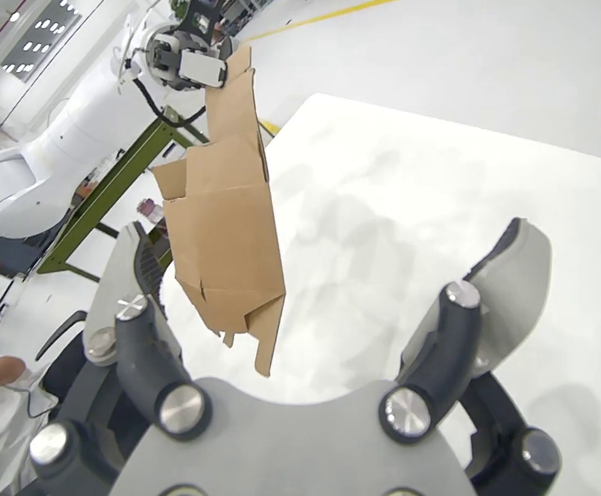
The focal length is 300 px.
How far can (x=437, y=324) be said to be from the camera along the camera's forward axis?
7.4cm

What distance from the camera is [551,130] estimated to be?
860mm

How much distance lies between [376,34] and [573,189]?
2252 mm

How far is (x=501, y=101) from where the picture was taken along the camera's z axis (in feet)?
3.369

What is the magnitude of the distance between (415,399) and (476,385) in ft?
0.111

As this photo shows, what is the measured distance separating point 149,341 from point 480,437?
8.6 centimetres

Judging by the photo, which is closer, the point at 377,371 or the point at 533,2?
the point at 377,371

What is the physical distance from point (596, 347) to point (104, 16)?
21.787ft

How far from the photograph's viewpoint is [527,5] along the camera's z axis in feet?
3.672

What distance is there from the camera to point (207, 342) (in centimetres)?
51.7

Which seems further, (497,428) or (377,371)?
(377,371)

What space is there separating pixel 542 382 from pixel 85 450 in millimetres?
272

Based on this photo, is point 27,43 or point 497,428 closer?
point 497,428

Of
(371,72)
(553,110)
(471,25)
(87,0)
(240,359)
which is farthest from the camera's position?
(87,0)

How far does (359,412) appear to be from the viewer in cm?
6.2

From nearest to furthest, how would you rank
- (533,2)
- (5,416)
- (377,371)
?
(377,371), (5,416), (533,2)

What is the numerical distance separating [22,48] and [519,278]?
7109 mm

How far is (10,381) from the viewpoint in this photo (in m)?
0.826

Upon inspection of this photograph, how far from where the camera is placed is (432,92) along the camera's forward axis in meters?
1.299

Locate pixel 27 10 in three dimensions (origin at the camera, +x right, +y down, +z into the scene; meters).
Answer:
(-4.432, -3.729, 3.992)

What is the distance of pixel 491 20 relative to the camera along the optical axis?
123.3cm

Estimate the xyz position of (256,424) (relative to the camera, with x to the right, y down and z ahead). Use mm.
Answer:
(-8, 33, 62)

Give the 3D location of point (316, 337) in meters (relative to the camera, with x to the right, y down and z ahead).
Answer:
(0.019, 0.104, 0.375)
